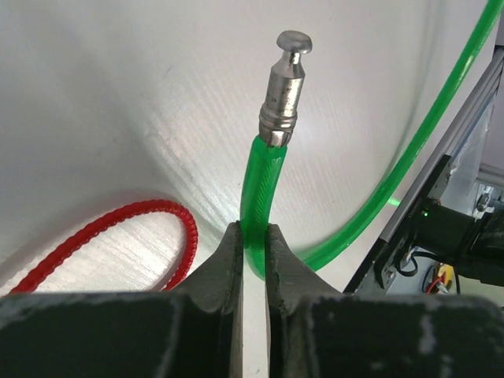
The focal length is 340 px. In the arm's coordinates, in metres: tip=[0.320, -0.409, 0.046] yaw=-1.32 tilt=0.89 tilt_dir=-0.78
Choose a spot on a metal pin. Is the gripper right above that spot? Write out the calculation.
Metal pin: at (286, 76)
Spot straight below the gripper: (209, 206)
Gap right in the picture ~ -0.015 m (measured parallel to the ground, though from here the point appears right of the landing spot)
Gap up in the picture ~ 0.069 m
Picture right, in the arm's axes = (cos(yaw), sin(yaw)) = (cos(-1.32), sin(-1.32)) = (0.248, -0.969)
Picture up, in the arm's axes = (-sin(yaw), cos(yaw)) = (0.969, 0.248)
Move = gap right * picture right + gap up * picture up = -0.015 * (0.248, -0.969) + 0.069 * (0.969, 0.248) = (0.063, 0.032) m
New position = tip + move = (0.320, -0.409) + (0.063, 0.032) = (0.383, -0.377) m
Length of the move = sqrt(0.063**2 + 0.032**2) = 0.071 m
Lined up (within 0.02 m)? 0.071 >= 0.02, so no
